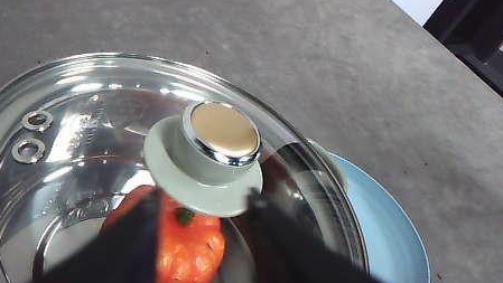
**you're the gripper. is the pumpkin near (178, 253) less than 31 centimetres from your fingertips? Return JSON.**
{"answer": true}

